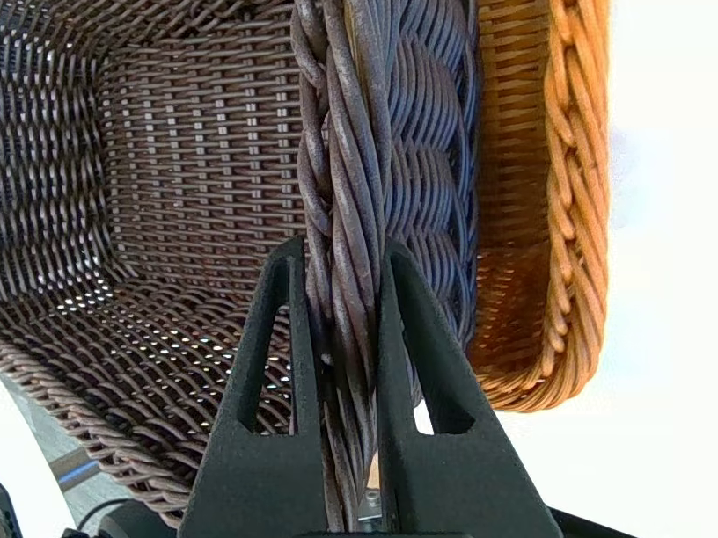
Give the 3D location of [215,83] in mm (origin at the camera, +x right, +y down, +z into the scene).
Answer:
(-81, -104, 313)

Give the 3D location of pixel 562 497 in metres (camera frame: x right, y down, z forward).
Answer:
(0.101, 0.115, 0.299)

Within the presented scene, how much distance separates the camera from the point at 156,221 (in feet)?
1.12

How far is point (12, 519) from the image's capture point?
1019 millimetres

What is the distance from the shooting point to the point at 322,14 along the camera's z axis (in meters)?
0.12

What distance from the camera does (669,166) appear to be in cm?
25.0

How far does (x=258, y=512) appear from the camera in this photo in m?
0.09

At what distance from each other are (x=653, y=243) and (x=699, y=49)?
0.252ft

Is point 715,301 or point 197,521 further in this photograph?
point 715,301

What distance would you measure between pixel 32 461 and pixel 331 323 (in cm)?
99.3

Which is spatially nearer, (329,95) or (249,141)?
(329,95)

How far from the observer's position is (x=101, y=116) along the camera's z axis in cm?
34.6

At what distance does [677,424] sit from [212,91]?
0.28m

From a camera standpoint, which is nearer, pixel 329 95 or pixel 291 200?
pixel 329 95

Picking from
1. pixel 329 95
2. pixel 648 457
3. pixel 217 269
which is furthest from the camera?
pixel 217 269

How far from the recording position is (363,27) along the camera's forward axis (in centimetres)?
12.2

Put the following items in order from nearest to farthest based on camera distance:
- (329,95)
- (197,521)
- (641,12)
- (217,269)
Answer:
(197,521)
(329,95)
(641,12)
(217,269)

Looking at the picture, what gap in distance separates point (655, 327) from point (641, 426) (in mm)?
49

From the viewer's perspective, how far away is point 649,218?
10.18 inches

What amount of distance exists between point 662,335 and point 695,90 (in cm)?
10.2

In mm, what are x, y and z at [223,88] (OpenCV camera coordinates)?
(-76, -101, 311)

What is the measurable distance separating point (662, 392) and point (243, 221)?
0.22 metres

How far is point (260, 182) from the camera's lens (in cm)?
31.1
